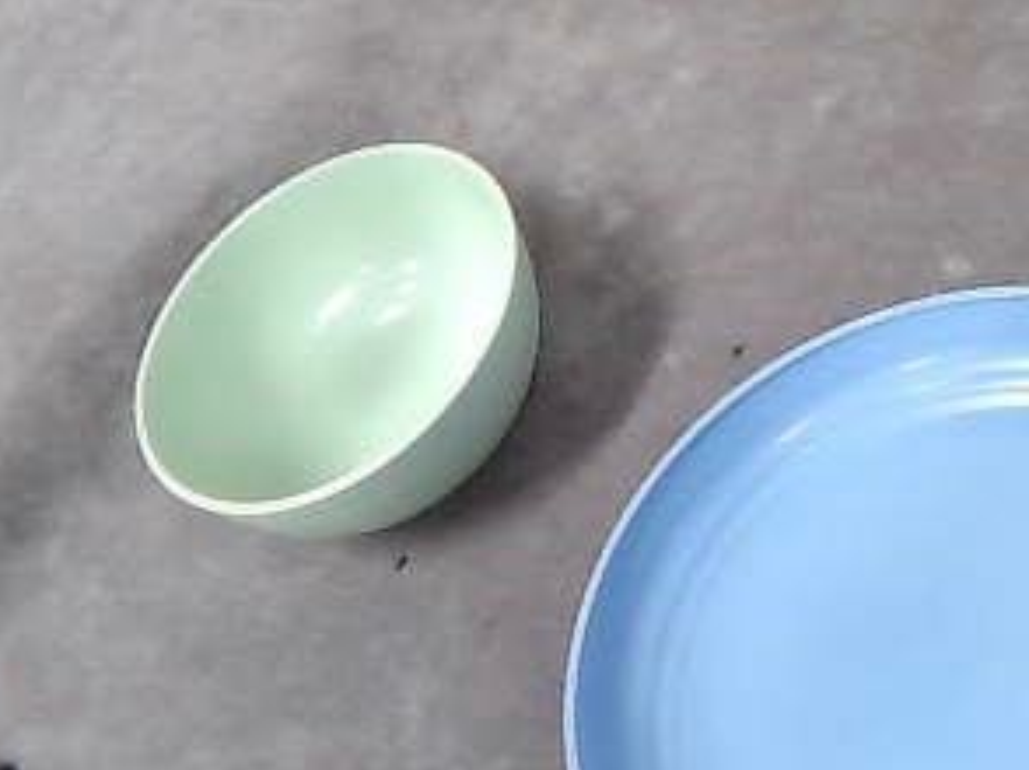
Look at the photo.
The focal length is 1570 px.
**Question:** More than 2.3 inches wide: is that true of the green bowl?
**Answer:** Yes.

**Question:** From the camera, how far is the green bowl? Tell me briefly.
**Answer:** It's roughly 21.4 inches from the lens.

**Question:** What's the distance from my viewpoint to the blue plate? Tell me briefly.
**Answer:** 15.3 inches.

